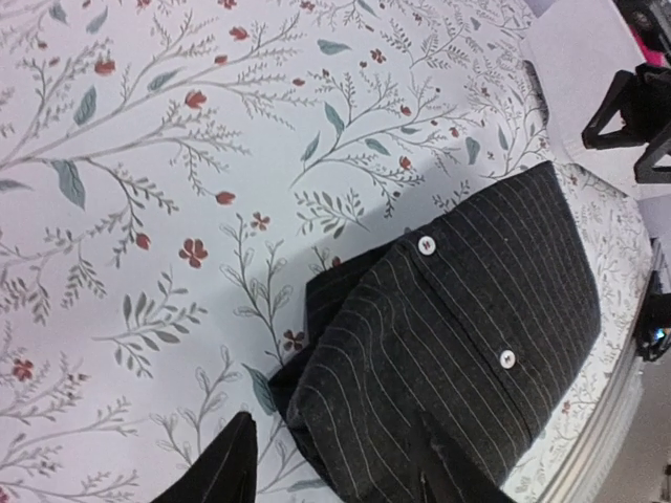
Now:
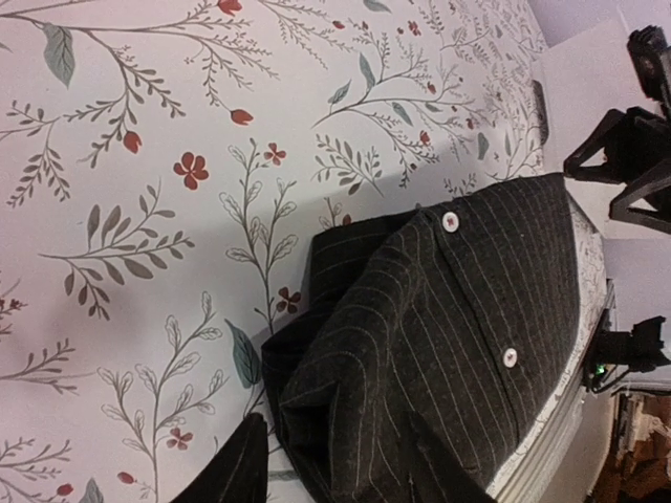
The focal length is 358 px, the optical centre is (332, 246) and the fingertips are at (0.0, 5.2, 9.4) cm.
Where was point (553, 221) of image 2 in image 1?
[543, 214]
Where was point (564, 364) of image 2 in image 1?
[583, 350]
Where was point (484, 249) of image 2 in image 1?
[465, 264]
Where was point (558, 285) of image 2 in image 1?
[560, 275]
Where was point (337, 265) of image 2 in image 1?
[326, 305]
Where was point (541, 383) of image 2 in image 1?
[550, 376]
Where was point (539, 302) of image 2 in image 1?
[536, 299]
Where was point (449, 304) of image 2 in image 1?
[434, 321]
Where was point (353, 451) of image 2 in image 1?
[338, 459]
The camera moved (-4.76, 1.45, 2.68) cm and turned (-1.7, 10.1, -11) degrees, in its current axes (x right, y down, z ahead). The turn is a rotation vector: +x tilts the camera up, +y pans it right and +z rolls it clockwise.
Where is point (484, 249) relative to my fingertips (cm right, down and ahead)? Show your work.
Match in image 1: (465, 264)
Lens distortion: small
Corrected for the turn = (465, 264) rotated by (1.7, -10.1, 11) degrees = (393, 271)
Parallax in x = 393 − 484 = -91 px
Pixels from centre = 393 − 332 = 61 px
Depth = (focal length × move right − pixels from centre × move ahead) / parallax = (358 × (-4.76) − 61 × 2.68) / (-91) = (-1704.08 − 163.48) / (-91) = -1867.56 / (-91) = 20.5 cm
Right of the camera ≈ 9.2 cm
Down from the camera ≈ 0.2 cm
Offset = (right, down, depth) − fingertips = (9.2, 0.2, 20.5) − (0.0, 5.2, 9.4) = (9.2, -5.0, 11.1) cm
Between the fingers? no
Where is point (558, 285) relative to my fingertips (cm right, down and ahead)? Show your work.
Match in image 1: (560, 275)
Lens distortion: significant, but it mostly cancels in the depth
Corrected for the turn = (560, 275) rotated by (1.7, -10.1, 11) degrees = (472, 296)
Parallax in x = 472 − 558 = -86 px
Pixels from centre = 472 − 332 = 140 px
Depth = (focal length × move right − pixels from centre × move ahead) / parallax = (358 × (-4.76) − 140 × 2.68) / (-86) = (-1704.08 − 375.2) / (-86) = -2079.28 / (-86) = 24.2 cm
Right of the camera ≈ 17.7 cm
Down from the camera ≈ 3.0 cm
Offset = (right, down, depth) − fingertips = (17.7, 3.0, 24.2) − (0.0, 5.2, 9.4) = (17.7, -2.2, 14.8) cm
Between the fingers? no
